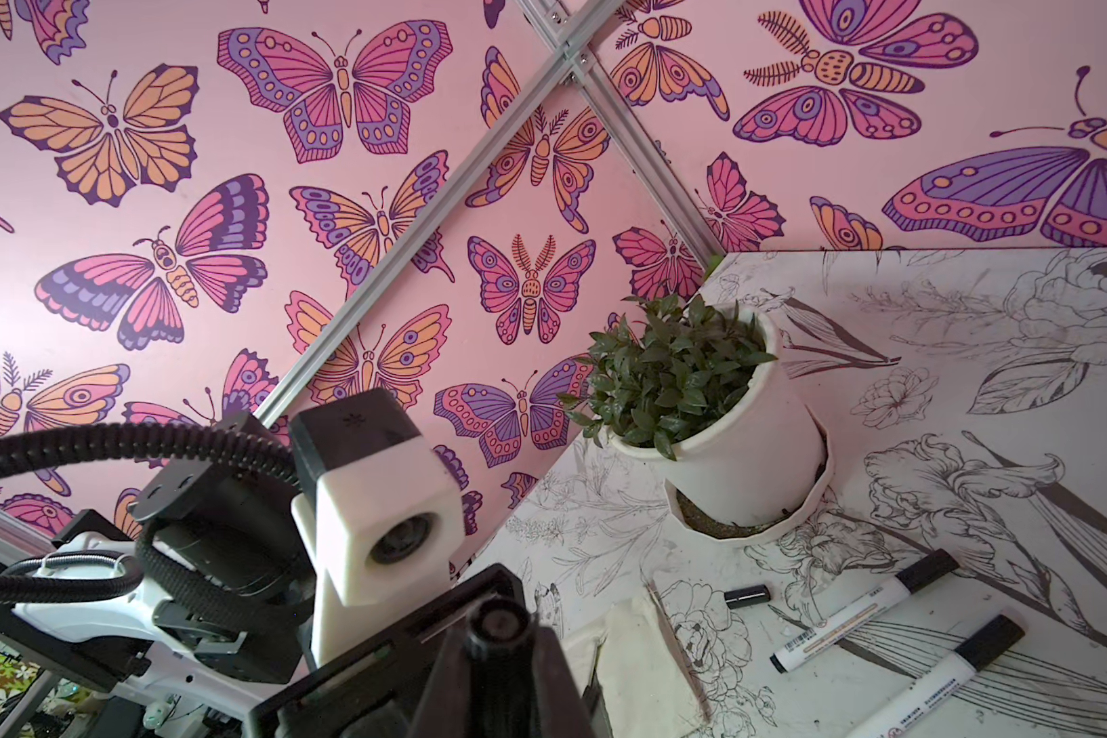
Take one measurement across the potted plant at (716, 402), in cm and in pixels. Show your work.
True span ≈ 21.9 cm
Opposite edges: (607, 330), (818, 470)
Span in pixels = √((818 - 607)² + (470 - 330)²) = 253 px
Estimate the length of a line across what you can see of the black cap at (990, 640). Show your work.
True span ≈ 3.4 cm
Opposite edges: (967, 660), (1014, 622)
Span in pixels = √((1014 - 967)² + (660 - 622)²) = 60 px
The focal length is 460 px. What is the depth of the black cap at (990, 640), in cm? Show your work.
Distance = focal length · true span / span in pixels = 460 · 3.4 / 60 = 26.1 cm
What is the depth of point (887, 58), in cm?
39.6
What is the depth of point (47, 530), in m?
0.67
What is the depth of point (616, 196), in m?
0.74
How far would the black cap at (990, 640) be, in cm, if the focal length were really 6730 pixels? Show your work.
Distance = focal length · true span / span in pixels = 6730 · 3.4 / 60 = 381.4 cm
